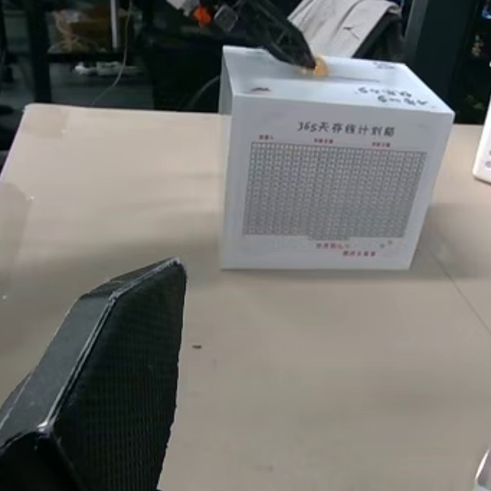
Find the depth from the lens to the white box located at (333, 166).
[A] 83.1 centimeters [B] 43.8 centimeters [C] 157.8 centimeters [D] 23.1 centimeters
[B]
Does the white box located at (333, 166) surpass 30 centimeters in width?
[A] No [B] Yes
[A]
